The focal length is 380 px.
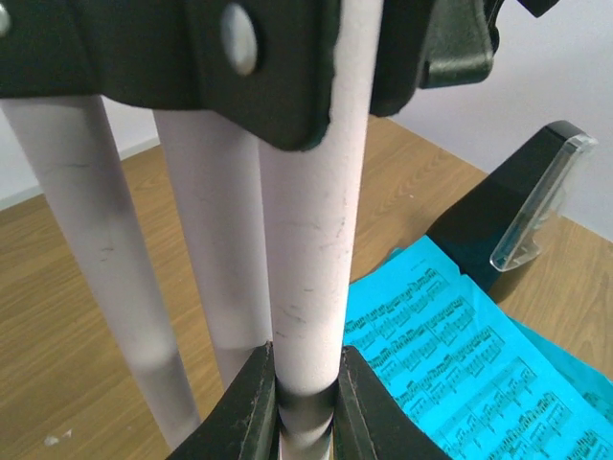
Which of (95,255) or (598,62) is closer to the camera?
(95,255)

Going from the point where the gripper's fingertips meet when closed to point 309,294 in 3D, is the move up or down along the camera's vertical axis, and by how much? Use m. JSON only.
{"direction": "up", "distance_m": 0.024}

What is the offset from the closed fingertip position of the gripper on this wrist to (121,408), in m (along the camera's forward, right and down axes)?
(0.207, -0.150, 0.107)

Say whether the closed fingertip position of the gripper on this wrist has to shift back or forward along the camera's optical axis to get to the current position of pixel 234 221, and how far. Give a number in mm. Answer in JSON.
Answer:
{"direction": "back", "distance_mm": 27}

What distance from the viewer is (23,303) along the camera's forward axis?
1.136 ft

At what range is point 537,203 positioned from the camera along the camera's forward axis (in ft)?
1.13

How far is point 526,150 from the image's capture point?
340mm

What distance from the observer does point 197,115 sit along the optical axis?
5.5cm

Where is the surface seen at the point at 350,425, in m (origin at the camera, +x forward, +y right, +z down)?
(0.057, 0.007, 0.029)

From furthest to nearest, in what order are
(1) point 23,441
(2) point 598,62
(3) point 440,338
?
(2) point 598,62
(3) point 440,338
(1) point 23,441

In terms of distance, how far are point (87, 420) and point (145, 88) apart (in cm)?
33.2

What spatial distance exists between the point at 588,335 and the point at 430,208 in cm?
23.8

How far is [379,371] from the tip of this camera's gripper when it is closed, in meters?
0.28

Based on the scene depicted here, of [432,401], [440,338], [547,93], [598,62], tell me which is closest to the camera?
[432,401]

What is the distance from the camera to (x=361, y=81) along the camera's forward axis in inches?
1.71

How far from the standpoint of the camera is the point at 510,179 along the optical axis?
0.35 m

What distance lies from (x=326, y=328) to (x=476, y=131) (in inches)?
26.99

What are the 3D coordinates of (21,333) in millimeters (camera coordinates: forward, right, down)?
(328, -250, 88)

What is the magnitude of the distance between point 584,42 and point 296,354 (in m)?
0.64

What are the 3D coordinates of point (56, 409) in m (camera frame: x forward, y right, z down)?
(0.294, -0.197, 0.139)

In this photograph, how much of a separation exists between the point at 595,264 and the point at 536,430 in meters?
0.29

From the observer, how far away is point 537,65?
1.800 ft

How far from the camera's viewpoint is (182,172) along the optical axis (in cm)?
6.3

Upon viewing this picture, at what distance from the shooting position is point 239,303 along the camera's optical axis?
0.266ft

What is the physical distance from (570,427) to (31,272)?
53.0 centimetres

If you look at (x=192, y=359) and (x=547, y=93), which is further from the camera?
(x=547, y=93)
